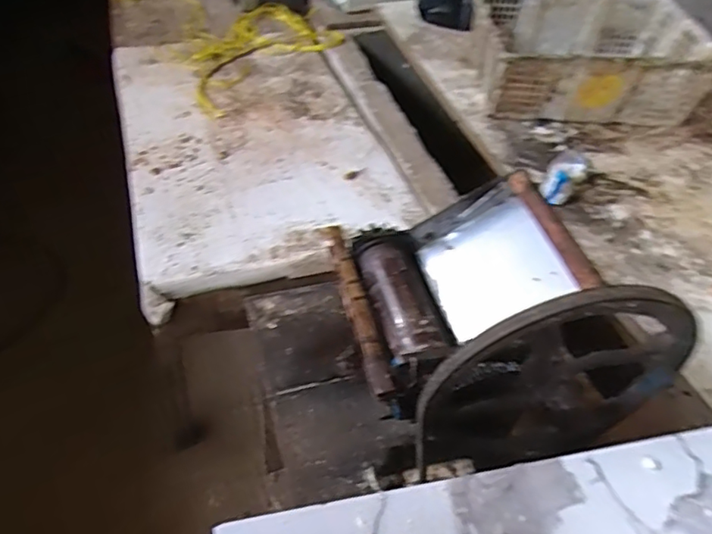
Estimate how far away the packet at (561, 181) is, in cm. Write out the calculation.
Opposite edges: (584, 155), (545, 200)
True span ≈ 11.4 cm
Apparent span = √((584 − 545)² + (200 − 155)²) = 60 px
Focal length ≈ 560 px
Depth = focal length × true span / apparent span = 560 × 11.4 / 60 = 106.4 cm
